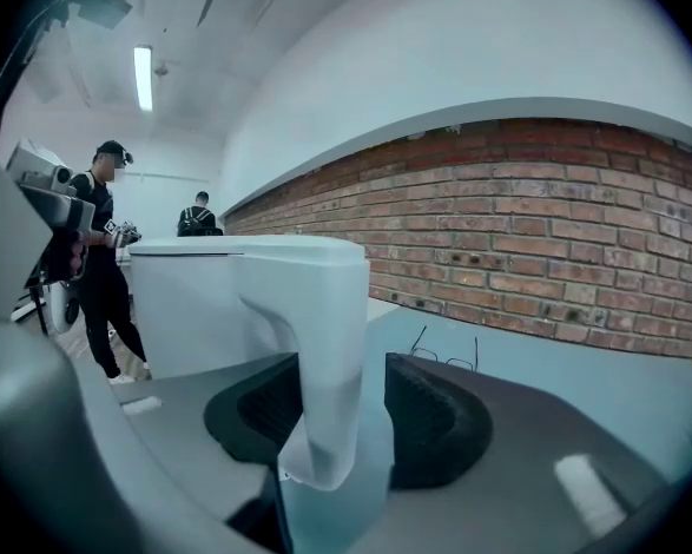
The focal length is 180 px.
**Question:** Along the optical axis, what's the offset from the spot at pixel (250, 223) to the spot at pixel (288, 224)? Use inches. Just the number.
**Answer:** -23.1

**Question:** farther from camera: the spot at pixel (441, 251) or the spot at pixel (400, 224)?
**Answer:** spot at pixel (400, 224)

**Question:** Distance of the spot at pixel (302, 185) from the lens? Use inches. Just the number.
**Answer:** 42.0

